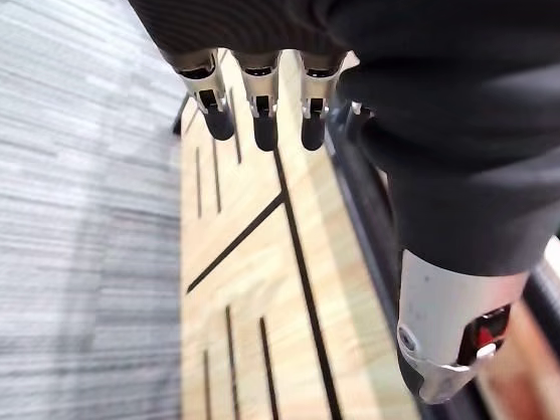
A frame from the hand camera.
Seen from the camera, point (272, 92) lies at a depth of 5.8 inches.
Seen from the camera, point (545, 343) lies at a depth of 5.5 inches.
Relative to the camera, point (195, 44) sits at a depth of 3.4 inches.
The straight-line distance between point (446, 198) and point (195, 44) is 3.0 inches.
Of point (220, 99) and point (438, 240), the more remote from the camera is point (220, 99).
Seen from the camera, point (477, 123) lies at a depth of 1.9 inches.
